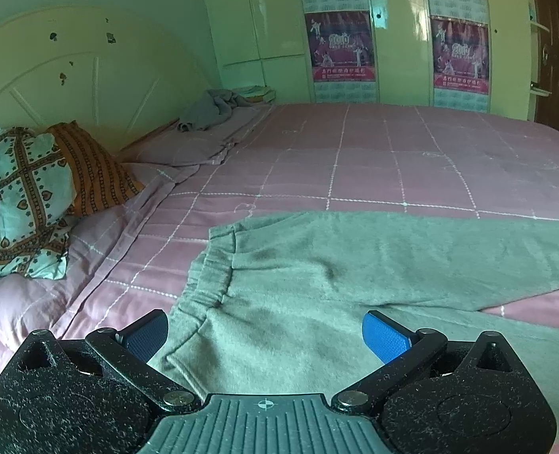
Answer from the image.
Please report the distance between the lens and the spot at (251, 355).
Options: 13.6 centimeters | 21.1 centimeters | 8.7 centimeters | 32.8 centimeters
32.8 centimeters
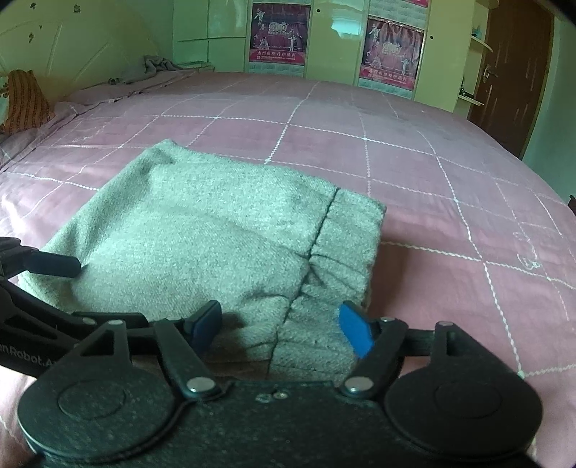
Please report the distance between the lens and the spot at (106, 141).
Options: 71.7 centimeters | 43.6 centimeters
43.6 centimeters
